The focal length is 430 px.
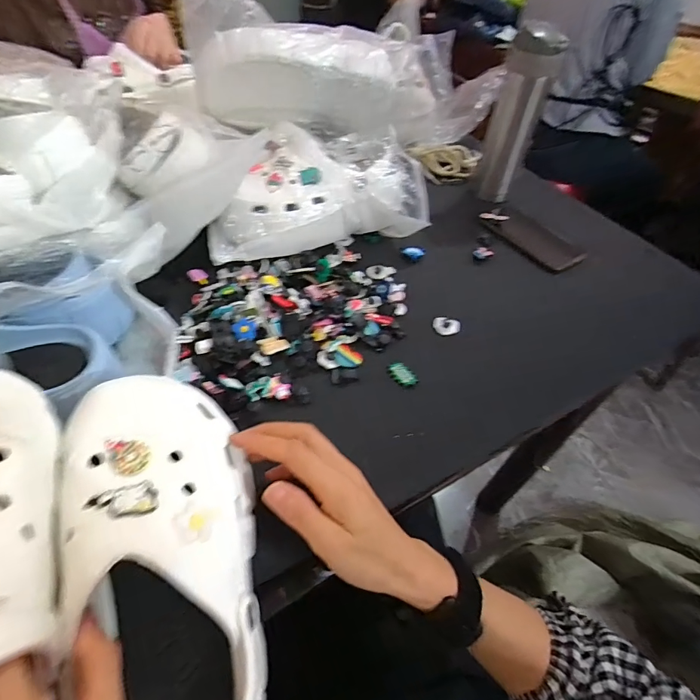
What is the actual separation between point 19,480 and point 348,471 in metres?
0.195

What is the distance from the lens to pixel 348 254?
22.12 inches

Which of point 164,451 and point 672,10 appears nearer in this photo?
point 164,451

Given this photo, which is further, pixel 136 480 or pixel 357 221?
pixel 357 221

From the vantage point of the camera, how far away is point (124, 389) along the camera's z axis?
28.4cm

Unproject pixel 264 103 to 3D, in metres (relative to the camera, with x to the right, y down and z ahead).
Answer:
(-0.113, -0.326, 0.568)

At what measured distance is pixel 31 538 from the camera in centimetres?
22.0

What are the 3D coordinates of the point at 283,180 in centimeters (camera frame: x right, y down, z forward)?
(-8.0, -20.4, 51.7)

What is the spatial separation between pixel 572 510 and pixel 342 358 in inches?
34.58

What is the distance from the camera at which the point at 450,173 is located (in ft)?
2.416

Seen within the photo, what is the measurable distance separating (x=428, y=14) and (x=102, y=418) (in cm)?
239.3

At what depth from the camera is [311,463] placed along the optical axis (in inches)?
11.69

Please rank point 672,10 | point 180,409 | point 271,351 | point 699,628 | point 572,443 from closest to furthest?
point 180,409
point 271,351
point 699,628
point 672,10
point 572,443

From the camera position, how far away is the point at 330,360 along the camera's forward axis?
0.445 metres

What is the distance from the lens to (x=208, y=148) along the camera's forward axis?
1.505ft

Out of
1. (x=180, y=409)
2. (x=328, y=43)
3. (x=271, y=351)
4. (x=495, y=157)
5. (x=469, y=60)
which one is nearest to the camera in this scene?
(x=180, y=409)

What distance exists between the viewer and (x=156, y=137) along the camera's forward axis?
43.6cm

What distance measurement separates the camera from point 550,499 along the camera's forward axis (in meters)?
1.205

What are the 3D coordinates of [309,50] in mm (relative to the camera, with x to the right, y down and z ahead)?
(-50, -375, 536)

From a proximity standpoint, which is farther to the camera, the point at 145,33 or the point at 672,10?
the point at 672,10

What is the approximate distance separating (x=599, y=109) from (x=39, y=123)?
1.251 m

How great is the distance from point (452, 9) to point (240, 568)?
7.444 feet

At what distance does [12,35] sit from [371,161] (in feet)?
2.734
